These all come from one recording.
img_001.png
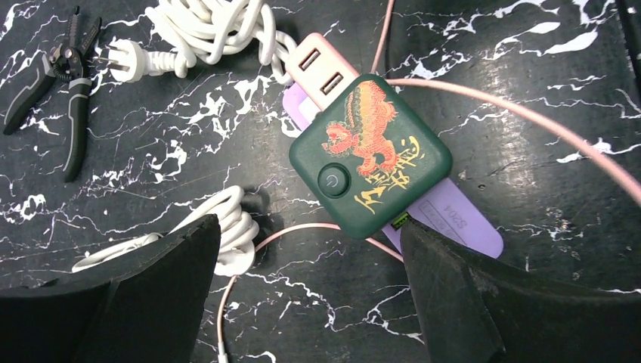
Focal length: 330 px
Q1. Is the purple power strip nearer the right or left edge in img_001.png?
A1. right

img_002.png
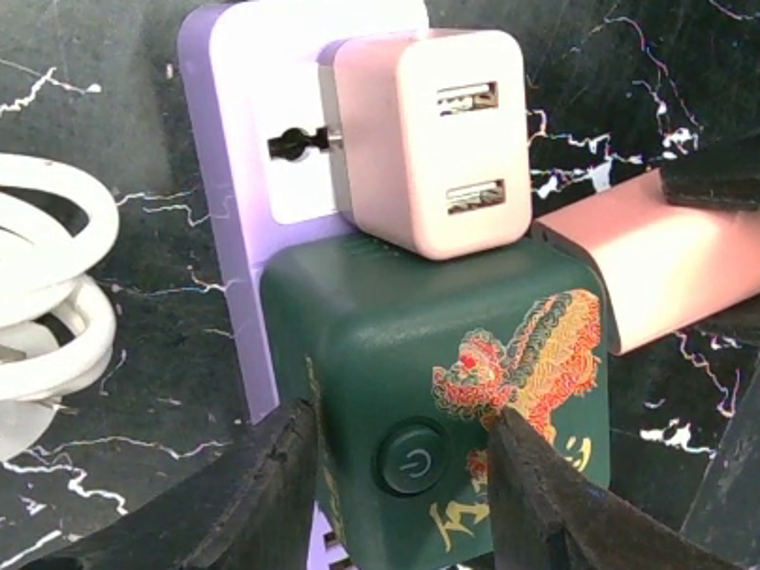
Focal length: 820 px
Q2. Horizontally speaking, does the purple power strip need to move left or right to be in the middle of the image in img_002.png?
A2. right

